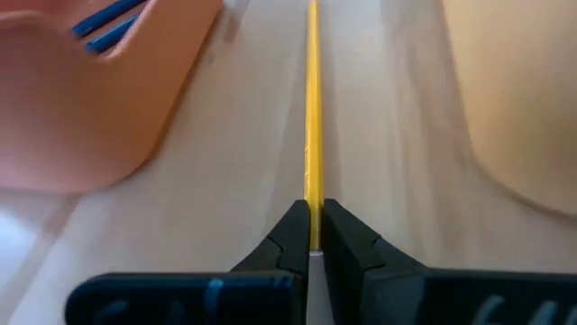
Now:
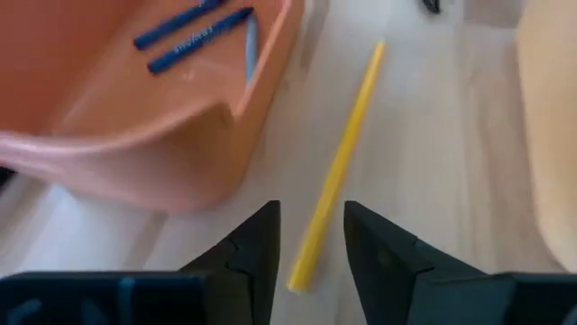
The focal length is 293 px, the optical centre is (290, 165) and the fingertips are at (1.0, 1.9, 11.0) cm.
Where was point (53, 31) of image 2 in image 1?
out of view
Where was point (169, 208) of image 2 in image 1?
[75, 187]
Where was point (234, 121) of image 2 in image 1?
[106, 62]
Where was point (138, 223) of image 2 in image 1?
[44, 211]
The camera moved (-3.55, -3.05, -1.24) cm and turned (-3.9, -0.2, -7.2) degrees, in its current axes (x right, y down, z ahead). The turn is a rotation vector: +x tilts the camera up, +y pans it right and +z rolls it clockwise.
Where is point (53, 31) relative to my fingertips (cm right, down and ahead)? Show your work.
Match in image 1: out of view, so can't triangulate
Depth ≈ 16.5 cm
Right of the camera ≈ -13.5 cm
Down from the camera ≈ -7.6 cm
From the fingertips = (right, down, depth) - fingertips = (-13.5, -7.6, 16.5) - (1.0, 1.9, 11.0) = (-14.5, -9.5, 5.5) cm
Between the fingers? no
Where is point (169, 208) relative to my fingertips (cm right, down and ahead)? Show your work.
Match in image 1: (75, 187)
Lens distortion: small
Without the rotation = (75, 187) rotated by (3.9, 0.2, 7.2) degrees = (77, 140)
Shift in x = 77 - 169 = -92 px
Pixels from centre = 77 - 290 = -213 px
Depth = (focal length * move right - pixels from centre * move ahead) / shift = (293 * (-3.55) - (-213) * (-1.24)) / (-92) = (-1040.15 - 264.12) / (-92) = -1304.27 / (-92) = 14.2 cm
Right of the camera = (x - centre x) * depth / focal length = (169 - 290) * 14.2 / 293 = -5.9 cm
Down from the camera = (y - centre y) * depth / focal length = (208 - 165) * 14.2 / 293 = 2.1 cm
From the fingertips = (right, down, depth) - fingertips = (-5.9, 2.1, 14.2) - (1.0, 1.9, 11.0) = (-6.9, 0.2, 3.2) cm
Between the fingers? no
